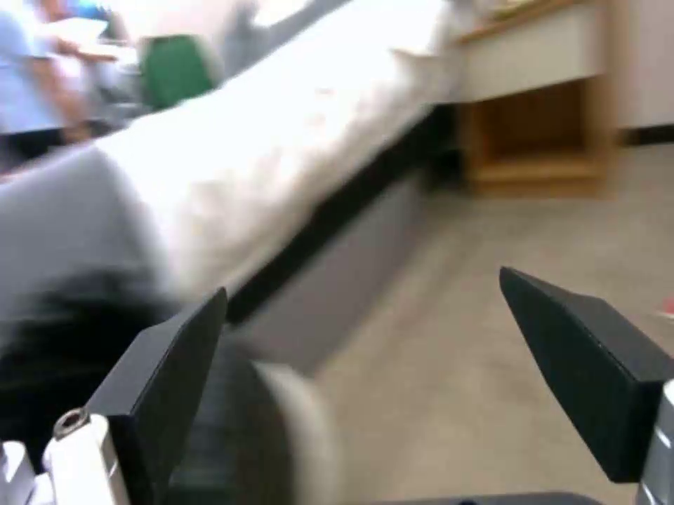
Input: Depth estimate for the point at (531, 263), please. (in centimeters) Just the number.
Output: 88.5
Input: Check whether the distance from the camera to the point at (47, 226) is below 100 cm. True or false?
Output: true
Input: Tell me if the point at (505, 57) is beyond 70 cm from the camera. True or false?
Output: true
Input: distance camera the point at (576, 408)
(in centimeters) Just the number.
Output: 9.3
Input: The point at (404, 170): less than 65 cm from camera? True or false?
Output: false
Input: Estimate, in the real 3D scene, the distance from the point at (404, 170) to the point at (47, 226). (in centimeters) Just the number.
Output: 95.0
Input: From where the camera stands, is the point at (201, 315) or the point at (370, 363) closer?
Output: point at (201, 315)
